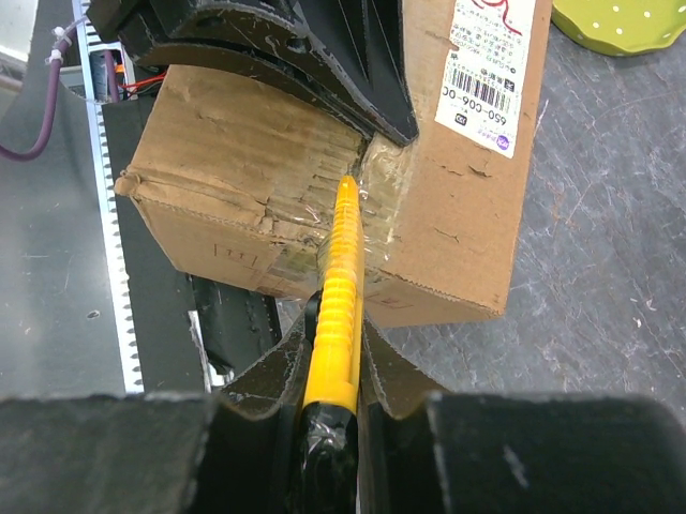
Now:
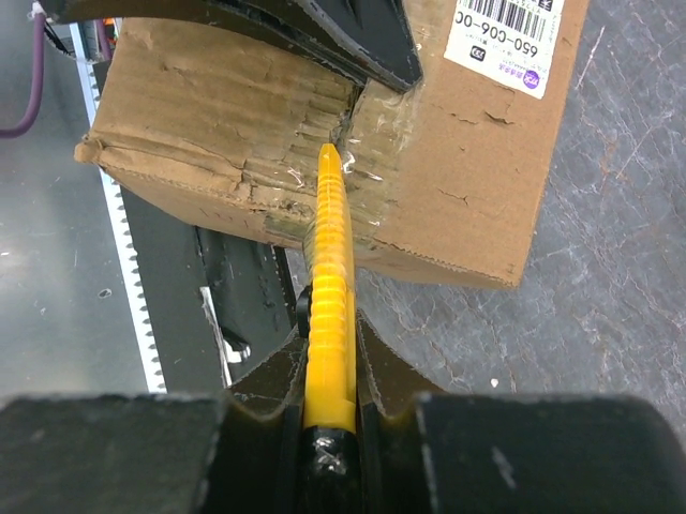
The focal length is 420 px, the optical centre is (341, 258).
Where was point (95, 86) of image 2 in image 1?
[102, 123]
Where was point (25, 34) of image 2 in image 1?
[39, 76]
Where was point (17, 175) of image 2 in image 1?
[17, 199]
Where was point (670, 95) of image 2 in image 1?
[604, 157]
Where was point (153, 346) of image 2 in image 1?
[138, 368]
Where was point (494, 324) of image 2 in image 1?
[464, 352]
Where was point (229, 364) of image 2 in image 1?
[213, 387]
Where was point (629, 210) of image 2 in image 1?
[578, 251]
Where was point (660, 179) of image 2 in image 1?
[602, 226]
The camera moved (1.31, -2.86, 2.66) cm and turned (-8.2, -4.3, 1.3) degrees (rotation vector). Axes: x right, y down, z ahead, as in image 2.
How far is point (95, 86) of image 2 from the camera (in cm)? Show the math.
Match in image 1: (102, 123)
Lens distortion: small
Without the rotation = (102, 123) rotated by (8.2, 4.3, -1.3) degrees = (126, 65)
Shift in x = 126 − 95 = 31 px
Pixels from centre = 126 − 341 = -215 px
Depth = (focal length × move right − pixels from centre × move ahead) / shift = (420 × 1.31 − (-215) × 2.66) / 31 = (550.2 − (-571.9)) / 31 = 1122.1 / 31 = 36.2 cm
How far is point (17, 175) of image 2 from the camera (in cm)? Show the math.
Match in image 1: (17, 199)
Lens distortion: small
Without the rotation = (17, 199) rotated by (8.2, 4.3, -1.3) degrees = (54, 148)
Shift in x = 54 − 17 = 37 px
Pixels from centre = 54 − 341 = -287 px
Depth = (focal length × move right − pixels from centre × move ahead) / shift = (420 × 1.31 − (-287) × 2.66) / 37 = (550.2 − (-763.42)) / 37 = 1313.62 / 37 = 35.5 cm
